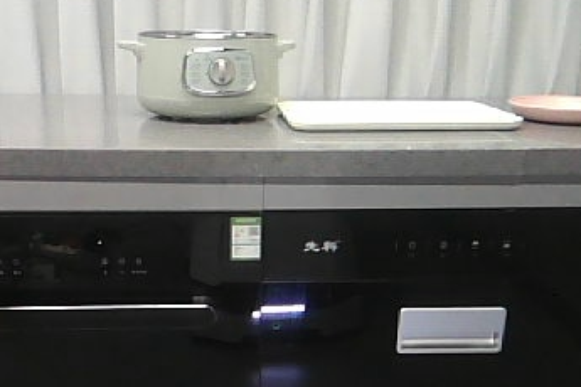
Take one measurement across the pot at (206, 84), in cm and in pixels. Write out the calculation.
Physical size ≈ 13.4 cm
Endpoints: (206, 31), (206, 120)
Size in the image = 120 - 31 = 89 px
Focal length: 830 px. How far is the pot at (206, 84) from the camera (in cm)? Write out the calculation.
Distance = focal length · physical size / size in the image = 830 · 13.4 / 89 = 125.0 cm
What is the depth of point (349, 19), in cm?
167.8
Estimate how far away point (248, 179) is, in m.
1.105
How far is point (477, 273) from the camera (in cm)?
118.1
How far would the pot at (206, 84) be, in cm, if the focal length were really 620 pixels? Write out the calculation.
Distance = focal length · physical size / size in the image = 620 · 13.4 / 89 = 93.3 cm
